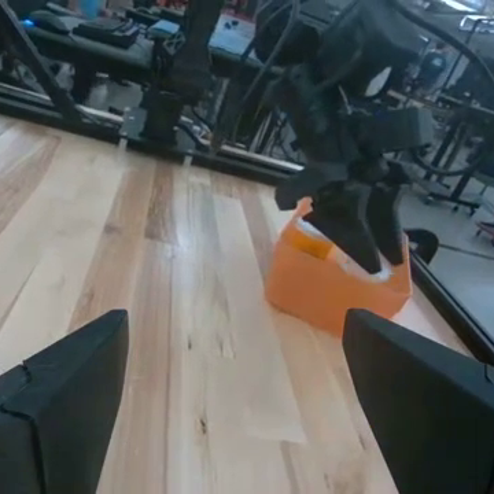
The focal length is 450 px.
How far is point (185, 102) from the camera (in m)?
0.72
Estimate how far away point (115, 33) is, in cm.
121.6
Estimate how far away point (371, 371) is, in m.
0.09
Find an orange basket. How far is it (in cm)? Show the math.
Pixel: (313, 290)
Endpoints: (274, 249), (407, 300)
Apparent size = √((407 - 274)² + (300 - 249)²) = 142 px
Physical size ≈ 12.6 cm
Distance = focal length × physical size / apparent size = 450 × 12.6 / 142 = 39.9 cm
